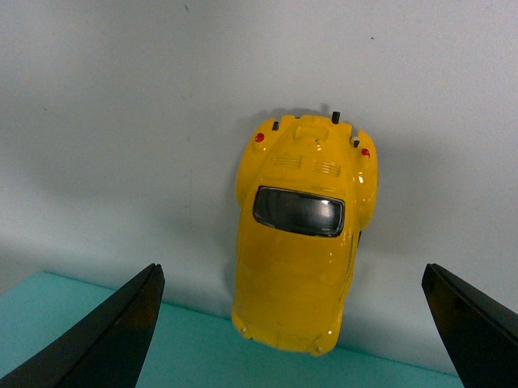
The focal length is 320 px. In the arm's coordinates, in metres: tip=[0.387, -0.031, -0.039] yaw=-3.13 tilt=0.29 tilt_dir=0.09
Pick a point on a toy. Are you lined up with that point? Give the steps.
Toy: at (306, 185)
Where the gripper would land: (286, 266)
Offset right in the picture ≈ 0.002 m
Offset up in the picture ≈ 0.027 m
Picture right, in the arm's axes = (cos(yaw), sin(yaw)) = (cos(-3.13), sin(-3.13)) = (-1.000, -0.012)
Picture up, in the arm's axes = (-sin(yaw), cos(yaw)) = (0.012, -1.000)
Move = offset right * picture right + offset up * picture up = 0.002 * (-1.000, -0.012) + 0.027 * (0.012, -1.000) = (-0.002, -0.027) m
Goal = tip + move = (0.387, -0.031) + (-0.002, -0.027) = (0.385, -0.058) m
Length of the move = sqrt((-0.002)^2 + (-0.027)^2) = 0.027 m
Lined up (within 0.02 m)? 0.027 >= 0.02, so no
